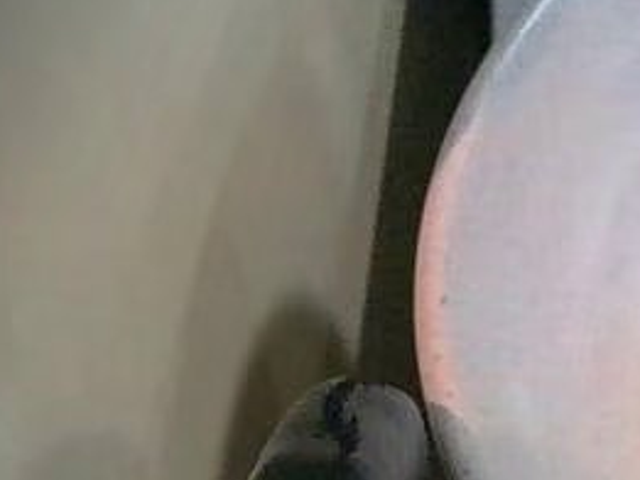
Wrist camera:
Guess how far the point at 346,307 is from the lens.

About 7.1 in from the camera.

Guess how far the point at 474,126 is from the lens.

About 5.9 in from the camera.

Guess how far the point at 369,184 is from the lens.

About 8.0 in from the camera.

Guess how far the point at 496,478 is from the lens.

About 4.6 in from the camera.

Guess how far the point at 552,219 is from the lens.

About 5.9 in from the camera.

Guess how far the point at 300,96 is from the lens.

About 6.8 in from the camera.

